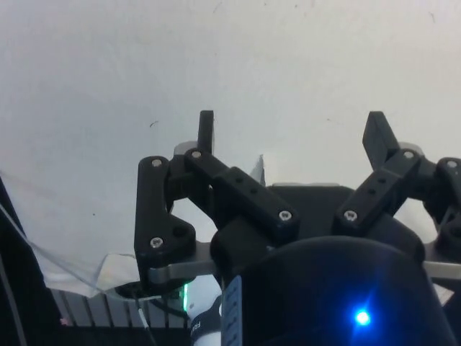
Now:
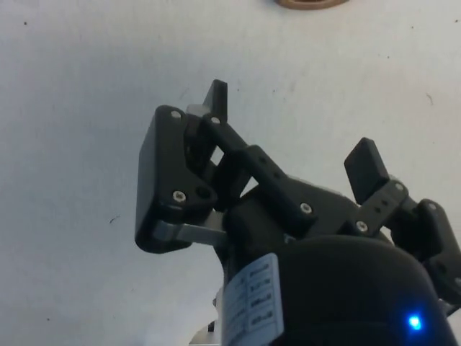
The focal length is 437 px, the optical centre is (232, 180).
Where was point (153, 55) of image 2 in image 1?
out of view
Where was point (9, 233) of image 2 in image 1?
[65, 133]
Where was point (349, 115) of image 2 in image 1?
[361, 30]
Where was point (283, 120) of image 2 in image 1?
[303, 33]
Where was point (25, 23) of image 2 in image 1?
out of view
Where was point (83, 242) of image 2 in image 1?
[127, 144]
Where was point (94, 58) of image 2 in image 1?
out of view
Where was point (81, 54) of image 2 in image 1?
out of view
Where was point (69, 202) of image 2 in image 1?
[116, 106]
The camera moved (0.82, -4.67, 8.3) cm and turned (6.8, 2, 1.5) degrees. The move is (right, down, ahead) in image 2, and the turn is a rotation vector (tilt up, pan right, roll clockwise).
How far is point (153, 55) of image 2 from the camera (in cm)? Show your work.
Match in image 1: out of view, so can't triangulate
Depth ≈ 37.6 cm
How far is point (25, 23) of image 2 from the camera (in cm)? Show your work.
Match in image 1: out of view, so can't triangulate
Depth ≈ 35.5 cm
